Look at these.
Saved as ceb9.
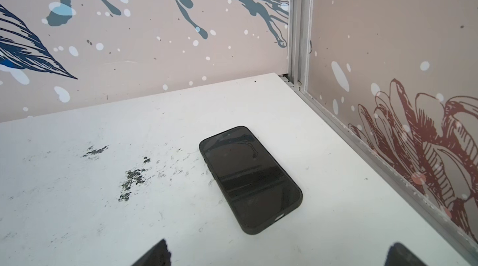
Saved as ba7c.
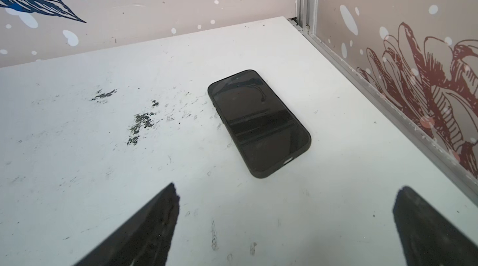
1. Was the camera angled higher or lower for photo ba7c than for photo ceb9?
Lower.
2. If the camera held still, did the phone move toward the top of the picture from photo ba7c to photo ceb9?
No.
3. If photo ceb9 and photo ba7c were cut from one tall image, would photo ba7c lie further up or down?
Down.
